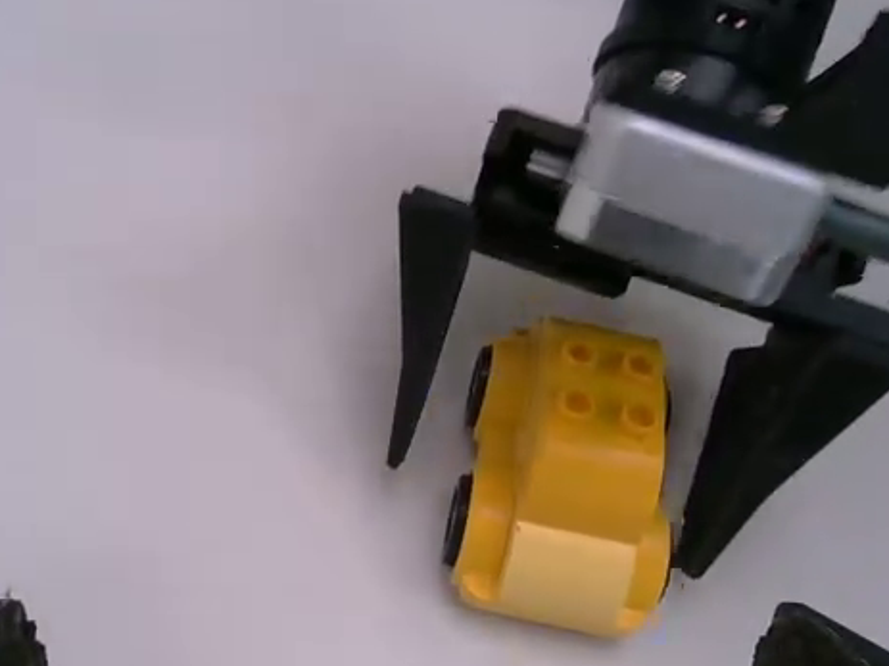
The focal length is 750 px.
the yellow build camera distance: 194 mm
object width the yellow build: 51 mm
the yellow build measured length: 84 mm
